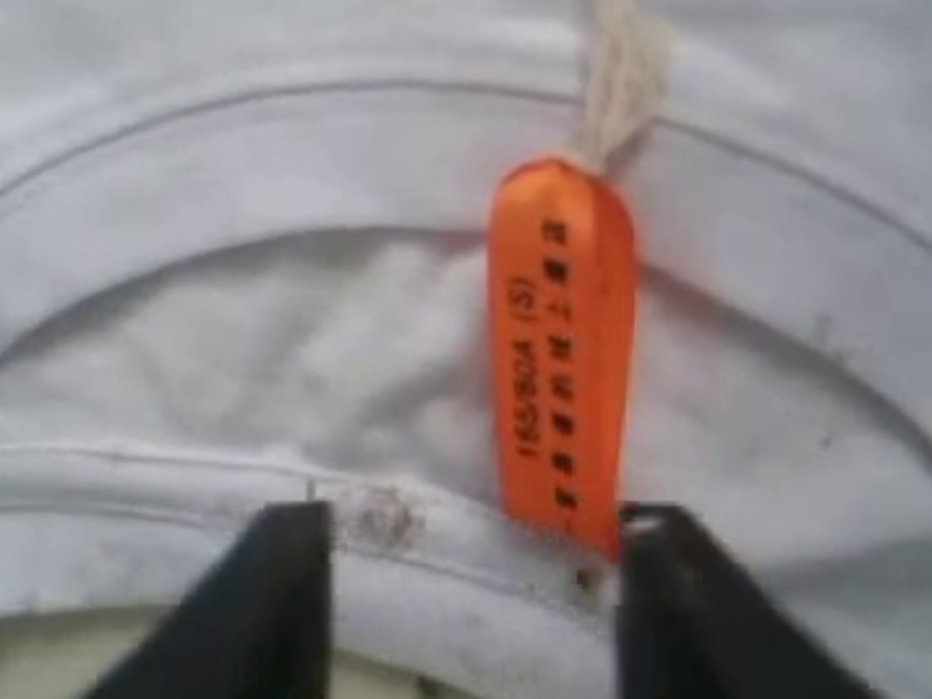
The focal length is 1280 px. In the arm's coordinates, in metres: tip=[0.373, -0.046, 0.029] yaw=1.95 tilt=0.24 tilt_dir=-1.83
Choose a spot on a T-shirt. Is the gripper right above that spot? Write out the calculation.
T-shirt: pixel (110, 40)
Where the gripper would land: (538, 456)
Error right in the picture: about -0.058 m
Error up in the picture: about 0.048 m
Picture right, in the arm's axes = (cos(yaw), sin(yaw)) = (cos(1.95), sin(1.95)) = (-0.370, 0.929)
Picture up, in the arm's axes = (-sin(yaw), cos(yaw)) = (-0.929, -0.370)
Move = error right * picture right + error up * picture up = -0.058 * (-0.370, 0.929) + 0.048 * (-0.929, -0.370) = (-0.023, -0.072) m
New position = tip + move = (0.373, -0.046) + (-0.023, -0.072) = (0.350, -0.118) m
Length of the move = sqrt((-0.023)^2 + (-0.072)^2) = 0.076 m
Lined up (within 0.02 m)? 0.076 >= 0.02, so no
